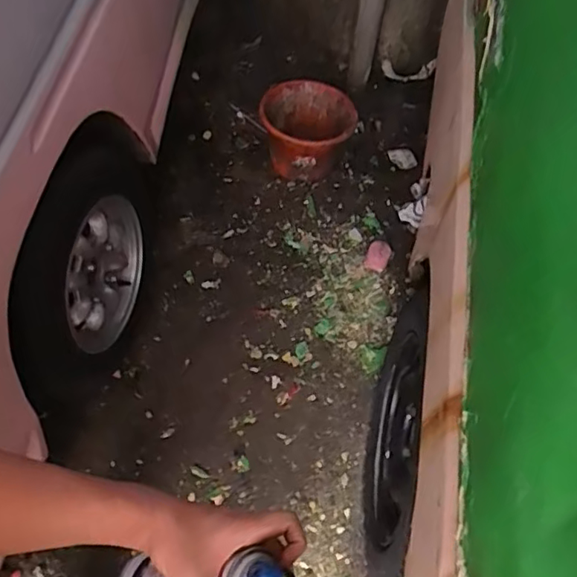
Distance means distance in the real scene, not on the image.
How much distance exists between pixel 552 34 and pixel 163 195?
1236mm

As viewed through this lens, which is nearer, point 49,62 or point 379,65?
point 49,62

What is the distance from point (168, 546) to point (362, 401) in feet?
3.030

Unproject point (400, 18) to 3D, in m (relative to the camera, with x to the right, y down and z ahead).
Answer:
(0.342, -0.826, 1.727)

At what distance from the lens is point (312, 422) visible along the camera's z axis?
4.303ft

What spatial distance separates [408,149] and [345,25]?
1.382 feet

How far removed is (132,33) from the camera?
1.095 m

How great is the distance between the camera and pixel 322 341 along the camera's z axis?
1410mm

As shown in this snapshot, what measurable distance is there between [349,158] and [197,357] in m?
0.772

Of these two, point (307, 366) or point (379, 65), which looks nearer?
point (307, 366)

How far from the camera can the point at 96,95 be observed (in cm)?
94.4

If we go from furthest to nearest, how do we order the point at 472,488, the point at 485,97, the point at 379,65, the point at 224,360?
the point at 379,65 → the point at 224,360 → the point at 485,97 → the point at 472,488

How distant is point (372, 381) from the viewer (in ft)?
4.416

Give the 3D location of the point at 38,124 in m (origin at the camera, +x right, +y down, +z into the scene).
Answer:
(-0.362, -0.237, 0.819)

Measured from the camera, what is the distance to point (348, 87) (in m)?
1.864

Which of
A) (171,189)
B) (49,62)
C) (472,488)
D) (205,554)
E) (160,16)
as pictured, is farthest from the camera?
(171,189)

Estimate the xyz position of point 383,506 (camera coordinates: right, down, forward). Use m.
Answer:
(0.181, 0.416, 1.077)

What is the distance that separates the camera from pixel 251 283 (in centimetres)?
147.7

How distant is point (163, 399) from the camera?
1313 millimetres

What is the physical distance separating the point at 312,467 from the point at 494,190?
2.765 ft

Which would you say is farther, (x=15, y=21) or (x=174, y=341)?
(x=174, y=341)

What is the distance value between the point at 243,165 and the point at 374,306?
590 millimetres

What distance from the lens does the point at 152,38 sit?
47.00 inches
